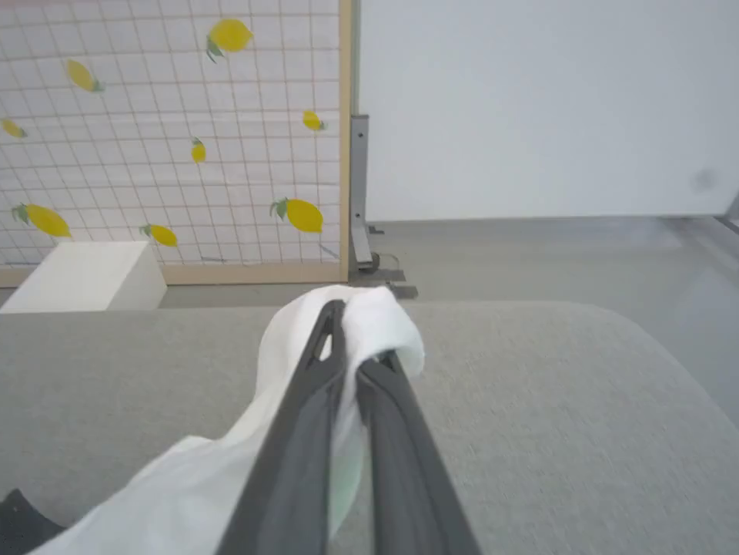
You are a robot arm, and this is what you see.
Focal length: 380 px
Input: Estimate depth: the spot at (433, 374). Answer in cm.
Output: About 34.3cm
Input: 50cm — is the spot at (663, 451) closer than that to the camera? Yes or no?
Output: Yes
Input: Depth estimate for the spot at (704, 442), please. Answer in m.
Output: About 0.317m
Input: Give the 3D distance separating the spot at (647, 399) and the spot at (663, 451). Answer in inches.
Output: About 2.0in
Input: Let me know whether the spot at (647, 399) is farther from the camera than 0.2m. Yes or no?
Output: Yes
